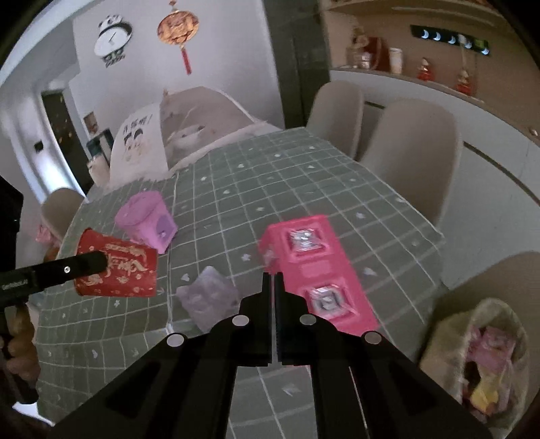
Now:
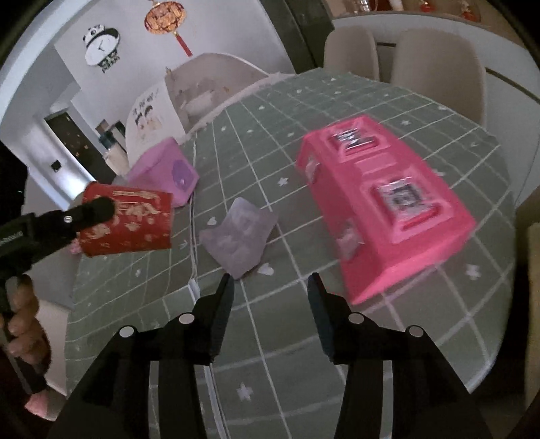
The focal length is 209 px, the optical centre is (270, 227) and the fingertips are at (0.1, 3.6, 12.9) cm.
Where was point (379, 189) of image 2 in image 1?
[311, 294]
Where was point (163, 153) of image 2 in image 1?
[151, 210]
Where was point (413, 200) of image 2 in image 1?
[334, 305]
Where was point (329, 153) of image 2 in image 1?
[284, 250]
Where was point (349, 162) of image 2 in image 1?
[296, 264]
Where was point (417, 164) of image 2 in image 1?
[346, 275]
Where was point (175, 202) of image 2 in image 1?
[157, 255]
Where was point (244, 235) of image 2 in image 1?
[211, 298]
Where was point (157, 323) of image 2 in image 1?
[138, 351]
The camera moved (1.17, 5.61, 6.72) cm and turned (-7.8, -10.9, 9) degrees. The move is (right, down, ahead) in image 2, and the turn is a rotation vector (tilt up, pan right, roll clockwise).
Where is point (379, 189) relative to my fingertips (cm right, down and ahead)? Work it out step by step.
Match in image 1: (311, 294)
Lens distortion: too large to triangulate
Estimated depth ≈ 13.1 cm
Right of the camera ≈ 7.6 cm
Down from the camera ≈ -2.7 cm
Offset = (right, down, depth) - fingertips = (7.6, -2.7, 13.1) - (0.1, 3.6, 12.9) = (7.5, -6.3, 0.2) cm
Between the fingers? no
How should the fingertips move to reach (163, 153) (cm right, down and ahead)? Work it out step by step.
Match in image 1: (151, 210)
Lens distortion: too large to triangulate
Estimated depth ≈ 24.3 cm
Right of the camera ≈ -14.5 cm
Down from the camera ≈ -10.0 cm
Offset = (right, down, depth) - fingertips = (-14.5, -10.0, 24.3) - (0.1, 3.6, 12.9) = (-14.6, -13.6, 11.4) cm
Between the fingers? no
